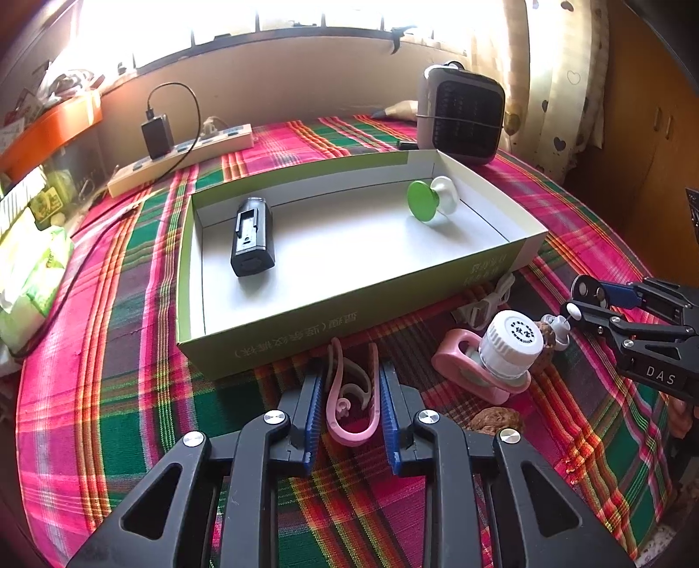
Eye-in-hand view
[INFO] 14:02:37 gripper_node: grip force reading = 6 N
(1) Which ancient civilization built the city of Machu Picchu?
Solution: The Inca civilization
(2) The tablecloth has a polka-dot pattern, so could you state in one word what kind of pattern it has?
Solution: Plaid
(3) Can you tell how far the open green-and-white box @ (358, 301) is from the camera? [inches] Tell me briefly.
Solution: The camera is 4.6 in from the open green-and-white box @ (358, 301).
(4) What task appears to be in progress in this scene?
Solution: A gripper appears to be picking up small items from the table, probably to place them in the open box.
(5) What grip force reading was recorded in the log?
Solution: 6 N
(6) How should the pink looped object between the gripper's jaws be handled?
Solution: It should be gripped gently across its two sides so that the loop is not bent or dropped.
